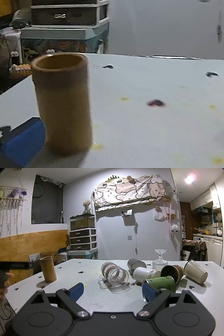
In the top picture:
Q1. What is the longest dimension of the tall brown cup @ column 63, row 104? Measure in centimeters.
A1. 13.7 centimetres

Q2. What's the z-distance of the tall brown cup @ column 63, row 104 from the camera? Measure in centimeters.
A2. 31.3 centimetres

Q3. Width of the tall brown cup @ column 63, row 104 please. Measure in centimeters.
A3. 6.5 centimetres

